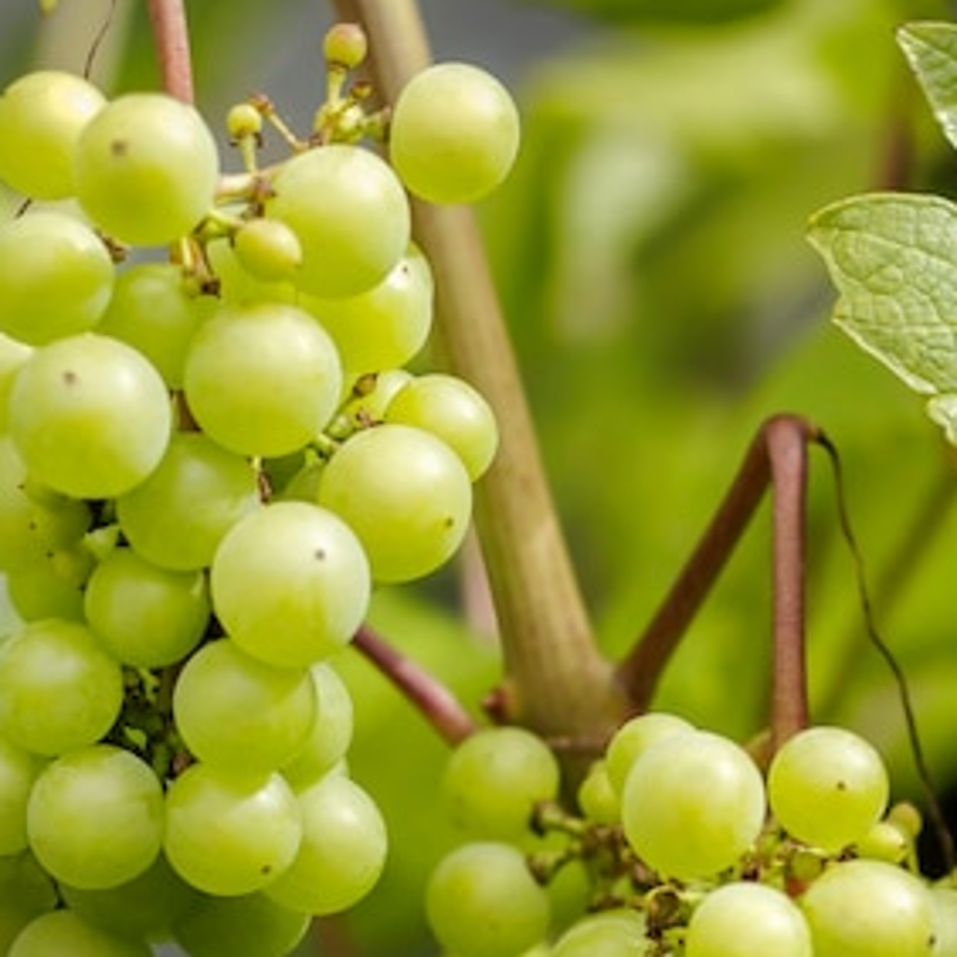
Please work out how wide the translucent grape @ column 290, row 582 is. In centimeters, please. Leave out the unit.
1.5
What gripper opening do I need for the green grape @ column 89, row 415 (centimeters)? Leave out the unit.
1.5
